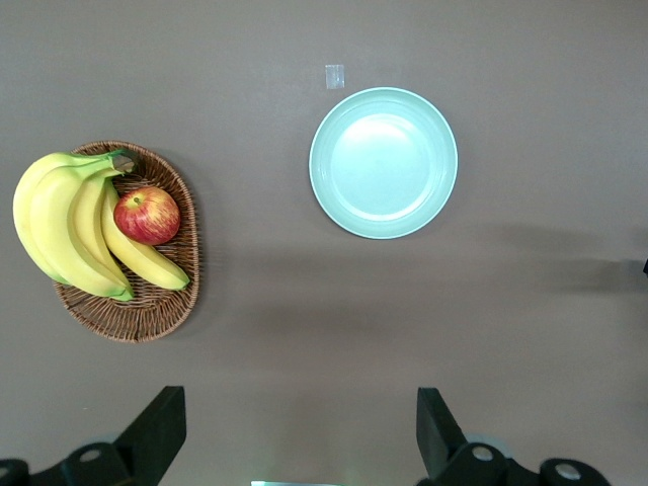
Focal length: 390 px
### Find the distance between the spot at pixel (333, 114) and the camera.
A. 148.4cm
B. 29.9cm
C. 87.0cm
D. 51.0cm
D

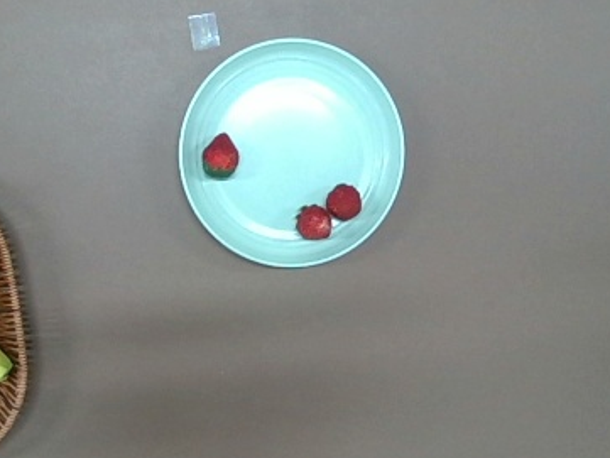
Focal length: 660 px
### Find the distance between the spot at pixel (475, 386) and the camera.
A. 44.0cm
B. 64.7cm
B

